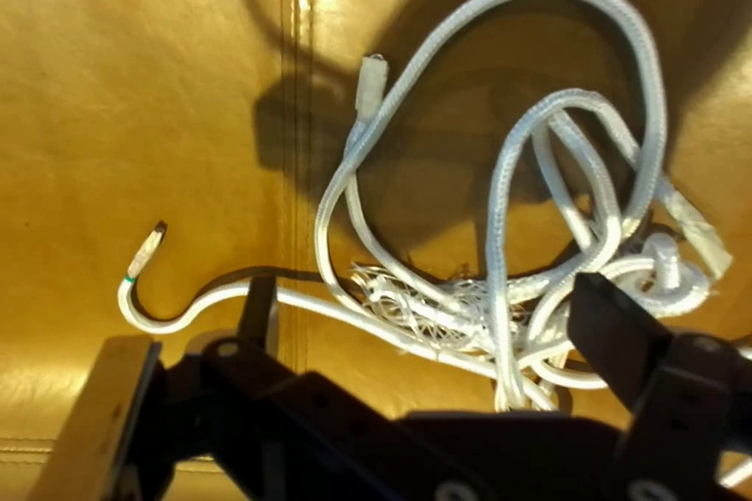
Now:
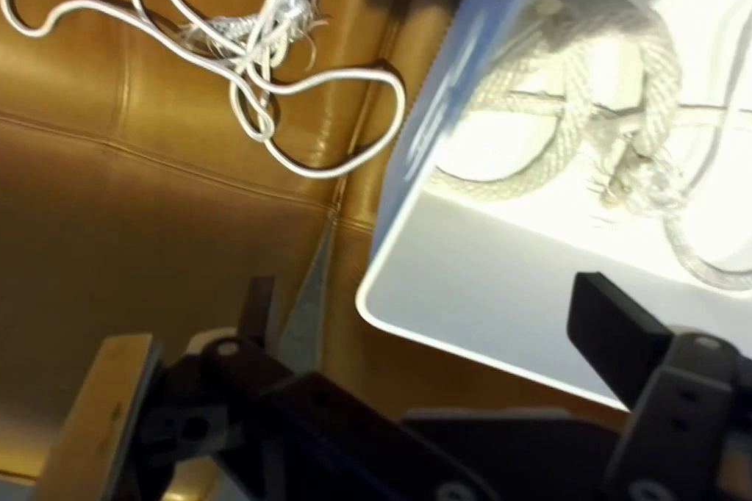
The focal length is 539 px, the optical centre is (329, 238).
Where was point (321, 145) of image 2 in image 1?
hidden
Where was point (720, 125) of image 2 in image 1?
out of view
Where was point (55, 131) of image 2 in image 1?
[200, 457]
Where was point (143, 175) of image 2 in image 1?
out of view
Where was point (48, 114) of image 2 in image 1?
hidden
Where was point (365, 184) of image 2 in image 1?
hidden
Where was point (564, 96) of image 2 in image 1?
out of view
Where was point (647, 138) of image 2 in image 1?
out of view
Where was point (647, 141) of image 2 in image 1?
out of view
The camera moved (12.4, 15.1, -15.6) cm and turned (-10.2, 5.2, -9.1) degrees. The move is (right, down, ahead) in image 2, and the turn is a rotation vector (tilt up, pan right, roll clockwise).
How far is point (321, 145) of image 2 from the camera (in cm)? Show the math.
Same point in image 1: hidden, so can't triangulate
Depth by eye ≈ 45.4 cm
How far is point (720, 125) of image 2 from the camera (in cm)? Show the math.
Same point in image 1: out of view, so can't triangulate
Depth by eye ≈ 40.1 cm
